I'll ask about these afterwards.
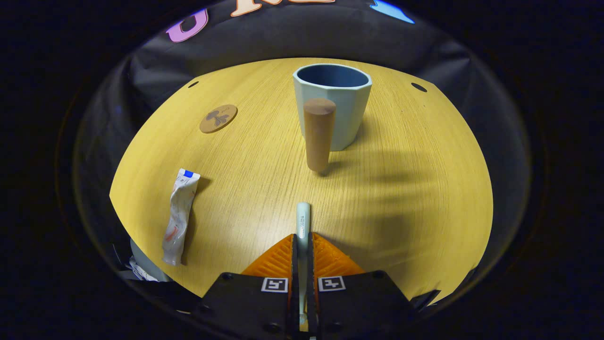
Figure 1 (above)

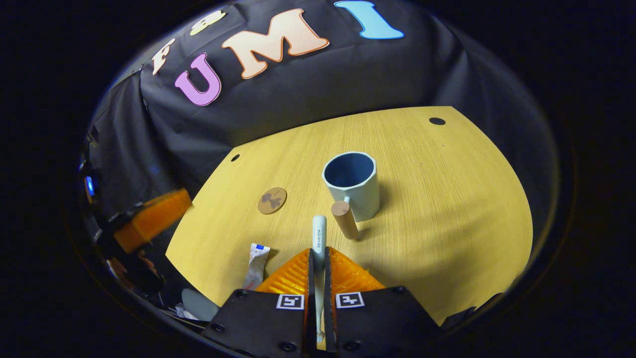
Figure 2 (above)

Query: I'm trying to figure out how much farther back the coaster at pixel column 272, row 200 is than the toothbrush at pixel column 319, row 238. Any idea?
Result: 0.240 metres.
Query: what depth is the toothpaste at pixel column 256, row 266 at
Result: 0.235 metres.
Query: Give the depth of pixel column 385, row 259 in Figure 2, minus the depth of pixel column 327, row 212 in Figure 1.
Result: 0.043 metres.
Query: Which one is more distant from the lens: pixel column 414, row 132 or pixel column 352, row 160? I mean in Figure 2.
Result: Pixel column 414, row 132.
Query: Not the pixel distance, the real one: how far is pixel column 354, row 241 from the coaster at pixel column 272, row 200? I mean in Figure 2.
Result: 0.233 metres.
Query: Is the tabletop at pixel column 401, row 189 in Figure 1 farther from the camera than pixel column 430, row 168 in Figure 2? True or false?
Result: False.
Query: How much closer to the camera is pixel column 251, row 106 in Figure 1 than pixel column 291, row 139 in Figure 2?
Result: 0.345 metres.
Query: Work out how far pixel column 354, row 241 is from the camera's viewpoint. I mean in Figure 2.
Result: 0.240 metres.
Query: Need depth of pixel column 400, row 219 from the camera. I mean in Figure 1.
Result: 0.141 metres.
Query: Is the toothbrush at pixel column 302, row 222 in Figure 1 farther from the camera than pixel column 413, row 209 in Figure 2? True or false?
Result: False.
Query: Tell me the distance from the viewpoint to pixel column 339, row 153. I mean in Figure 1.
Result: 0.188 metres.
